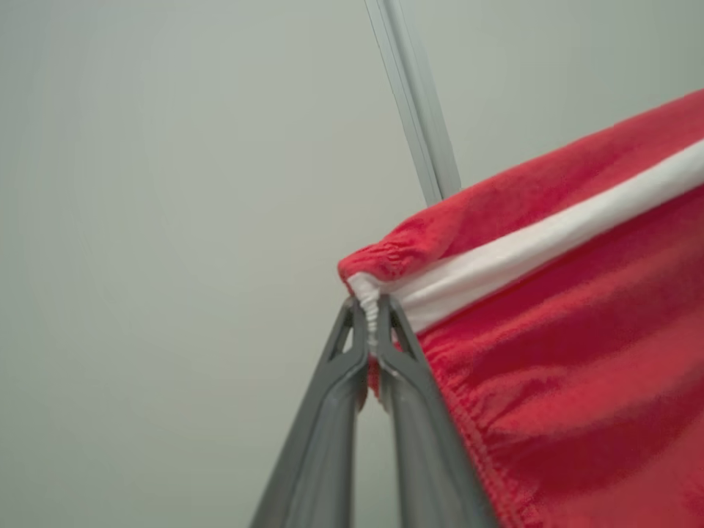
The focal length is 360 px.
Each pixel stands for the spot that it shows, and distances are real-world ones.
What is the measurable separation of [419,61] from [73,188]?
488 mm

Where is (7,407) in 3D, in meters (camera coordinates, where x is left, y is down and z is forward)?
(0.429, 0.178, 0.447)

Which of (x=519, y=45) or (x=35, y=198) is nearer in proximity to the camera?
(x=35, y=198)

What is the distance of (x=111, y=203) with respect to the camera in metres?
0.47

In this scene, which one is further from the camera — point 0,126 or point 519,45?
point 519,45

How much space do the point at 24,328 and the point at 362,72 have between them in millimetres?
558

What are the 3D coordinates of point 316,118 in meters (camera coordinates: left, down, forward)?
(0.050, -0.207, 0.524)

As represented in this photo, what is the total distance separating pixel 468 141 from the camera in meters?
0.55

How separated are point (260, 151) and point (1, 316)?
0.37 metres

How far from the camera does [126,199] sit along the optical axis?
1.538ft

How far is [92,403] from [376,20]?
66.1 centimetres

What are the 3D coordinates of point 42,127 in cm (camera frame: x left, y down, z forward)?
(36.4, -16.1, 43.9)

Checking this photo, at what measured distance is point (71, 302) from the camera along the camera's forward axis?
0.46 metres

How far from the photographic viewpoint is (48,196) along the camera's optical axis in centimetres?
44.6

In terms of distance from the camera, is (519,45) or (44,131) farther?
(519,45)

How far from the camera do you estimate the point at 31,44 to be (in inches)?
16.94

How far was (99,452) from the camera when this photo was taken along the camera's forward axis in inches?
18.75

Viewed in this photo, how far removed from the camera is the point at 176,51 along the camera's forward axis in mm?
471

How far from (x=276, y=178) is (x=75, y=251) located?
0.860 ft

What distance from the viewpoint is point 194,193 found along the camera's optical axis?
1.606 ft

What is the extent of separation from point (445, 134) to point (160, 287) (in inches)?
18.33
